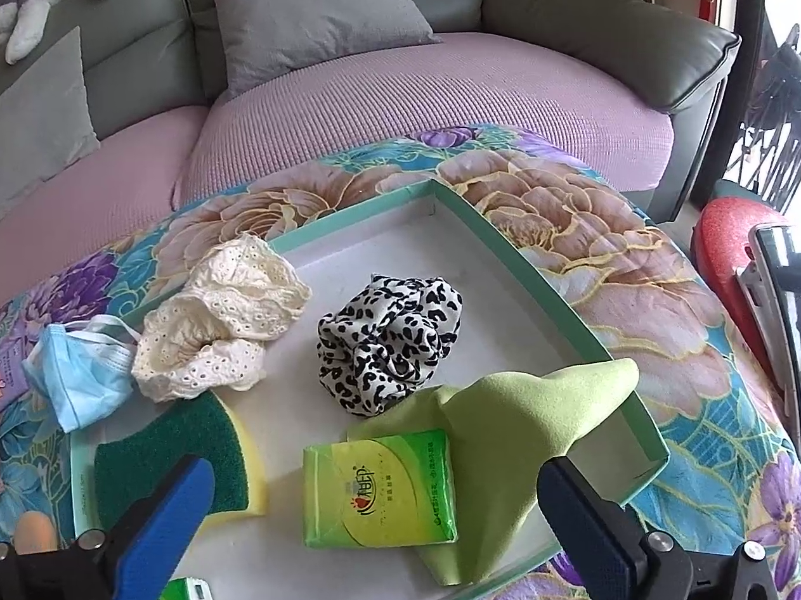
### Suppose the image is rotated so its right edge becomes the top edge. Would the leopard scrunchie be above or below the blue face mask?
Above

### Sweeping sideways from the photo's centre, which direction gets you to the edge without ever passing the blue face mask, left or right?
Right

